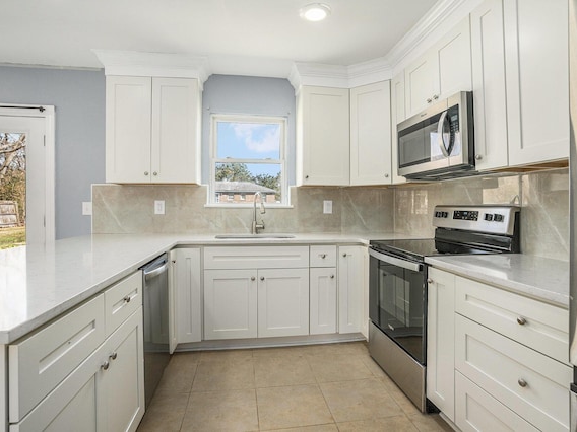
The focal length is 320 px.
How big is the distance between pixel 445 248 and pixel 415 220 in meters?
0.78

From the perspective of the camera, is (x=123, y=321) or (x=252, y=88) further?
(x=252, y=88)

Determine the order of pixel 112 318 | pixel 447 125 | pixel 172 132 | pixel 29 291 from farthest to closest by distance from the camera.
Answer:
pixel 172 132
pixel 447 125
pixel 112 318
pixel 29 291

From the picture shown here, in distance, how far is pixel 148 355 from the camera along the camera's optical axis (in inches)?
66.6

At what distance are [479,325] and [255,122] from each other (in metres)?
2.57

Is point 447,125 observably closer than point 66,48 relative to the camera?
Yes

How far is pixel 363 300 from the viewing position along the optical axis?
2578 millimetres

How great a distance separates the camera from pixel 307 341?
2.62 metres

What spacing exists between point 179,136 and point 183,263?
3.57 feet

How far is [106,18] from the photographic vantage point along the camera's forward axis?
2.17 m

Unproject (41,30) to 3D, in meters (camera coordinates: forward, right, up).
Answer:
(2.34, -1.81, 1.35)

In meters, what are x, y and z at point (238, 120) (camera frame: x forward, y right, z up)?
(3.14, -0.50, 0.95)

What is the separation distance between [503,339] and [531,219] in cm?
80

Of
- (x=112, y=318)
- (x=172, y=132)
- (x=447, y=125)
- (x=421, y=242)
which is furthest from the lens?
(x=172, y=132)

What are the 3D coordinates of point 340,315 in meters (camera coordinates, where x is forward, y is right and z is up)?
(2.58, 0.43, -0.81)

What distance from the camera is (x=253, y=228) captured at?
9.83 ft

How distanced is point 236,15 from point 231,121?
1124 millimetres

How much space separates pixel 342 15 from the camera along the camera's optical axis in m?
2.12

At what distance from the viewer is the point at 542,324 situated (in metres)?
1.07

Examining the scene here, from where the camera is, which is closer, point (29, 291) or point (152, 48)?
point (29, 291)

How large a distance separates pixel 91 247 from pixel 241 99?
190cm

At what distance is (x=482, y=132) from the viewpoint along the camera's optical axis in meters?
1.69

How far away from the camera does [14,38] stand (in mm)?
2428
